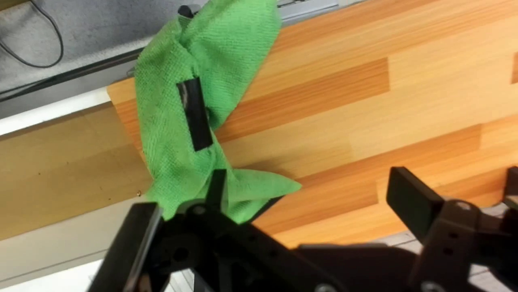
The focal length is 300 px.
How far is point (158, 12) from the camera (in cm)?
73.9
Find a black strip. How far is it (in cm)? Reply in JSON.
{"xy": [189, 87], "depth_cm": 20.6}
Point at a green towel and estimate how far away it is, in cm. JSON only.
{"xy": [211, 47], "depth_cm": 21.2}
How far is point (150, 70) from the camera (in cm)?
20.5
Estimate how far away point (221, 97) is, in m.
0.228
